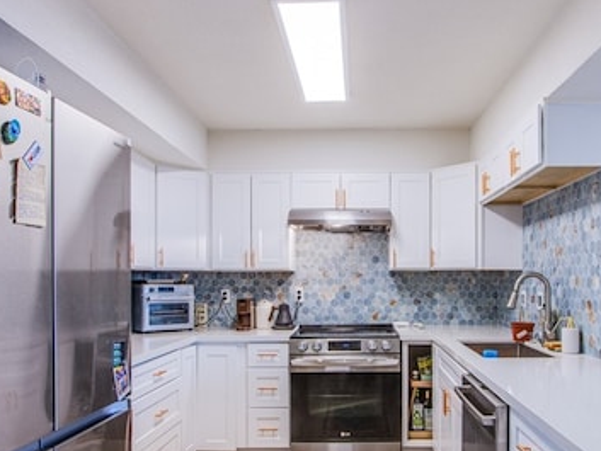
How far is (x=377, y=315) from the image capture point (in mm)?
3529

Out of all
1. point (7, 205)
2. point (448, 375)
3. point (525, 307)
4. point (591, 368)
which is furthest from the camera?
point (525, 307)

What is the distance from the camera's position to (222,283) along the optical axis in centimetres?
376

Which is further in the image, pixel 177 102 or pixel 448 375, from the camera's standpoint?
pixel 177 102

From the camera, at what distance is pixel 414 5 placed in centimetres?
197

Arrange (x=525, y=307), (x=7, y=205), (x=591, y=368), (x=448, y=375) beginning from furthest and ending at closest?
1. (x=525, y=307)
2. (x=448, y=375)
3. (x=591, y=368)
4. (x=7, y=205)

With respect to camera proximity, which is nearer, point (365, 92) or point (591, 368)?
point (591, 368)

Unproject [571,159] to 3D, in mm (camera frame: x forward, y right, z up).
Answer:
(1873, 1214, 293)

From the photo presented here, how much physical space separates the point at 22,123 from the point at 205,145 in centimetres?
251

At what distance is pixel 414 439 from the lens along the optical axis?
2.88 m

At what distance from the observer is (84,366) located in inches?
55.3

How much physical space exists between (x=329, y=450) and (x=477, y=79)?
258 cm

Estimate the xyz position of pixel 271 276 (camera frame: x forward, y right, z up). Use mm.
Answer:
(3707, -215, -444)

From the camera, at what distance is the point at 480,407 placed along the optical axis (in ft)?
5.17

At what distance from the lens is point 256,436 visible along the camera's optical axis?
3.02 metres

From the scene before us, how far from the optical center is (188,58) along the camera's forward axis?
8.57 ft

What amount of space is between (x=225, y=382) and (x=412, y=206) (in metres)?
1.88

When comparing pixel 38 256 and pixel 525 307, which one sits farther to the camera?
pixel 525 307

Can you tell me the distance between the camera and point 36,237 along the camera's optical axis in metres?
1.27

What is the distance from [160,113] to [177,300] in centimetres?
136

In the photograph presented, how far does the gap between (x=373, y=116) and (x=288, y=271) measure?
4.47ft

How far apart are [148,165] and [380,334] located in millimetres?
2071

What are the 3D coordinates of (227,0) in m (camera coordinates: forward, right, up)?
(2.04, -0.28, 0.92)
